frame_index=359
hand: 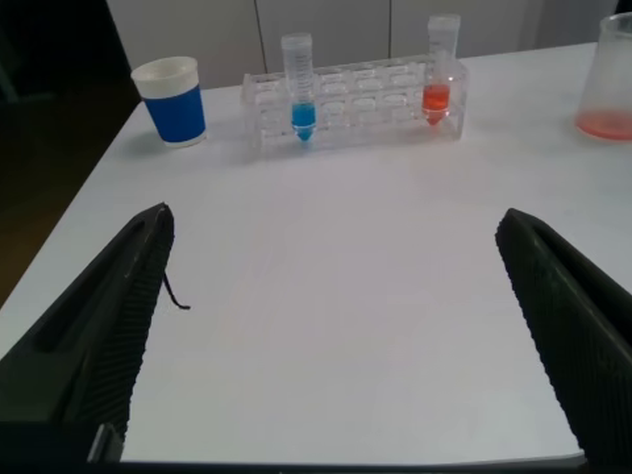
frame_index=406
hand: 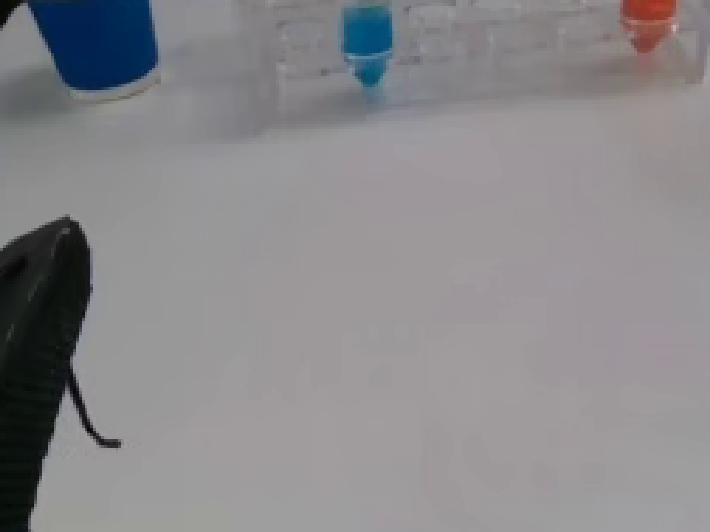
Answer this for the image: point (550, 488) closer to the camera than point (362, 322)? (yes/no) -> yes
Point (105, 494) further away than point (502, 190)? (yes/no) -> no
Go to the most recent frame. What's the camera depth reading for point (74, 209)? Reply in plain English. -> Its depth is about 450 mm.
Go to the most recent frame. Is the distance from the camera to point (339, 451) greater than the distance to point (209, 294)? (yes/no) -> no
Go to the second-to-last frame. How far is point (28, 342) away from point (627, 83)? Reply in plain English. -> Around 509 mm, point to point.
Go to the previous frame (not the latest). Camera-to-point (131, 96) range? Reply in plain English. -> The depth is 2776 mm.
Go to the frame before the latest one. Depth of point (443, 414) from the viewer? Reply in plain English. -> About 251 mm.
